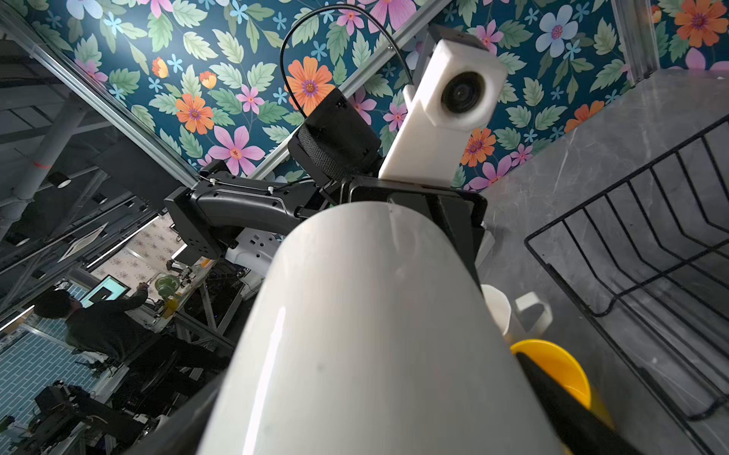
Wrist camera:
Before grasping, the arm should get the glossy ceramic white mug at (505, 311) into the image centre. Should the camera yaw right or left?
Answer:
right
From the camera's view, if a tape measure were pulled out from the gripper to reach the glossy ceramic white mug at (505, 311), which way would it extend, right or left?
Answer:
right
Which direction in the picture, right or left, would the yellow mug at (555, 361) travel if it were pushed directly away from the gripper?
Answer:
right
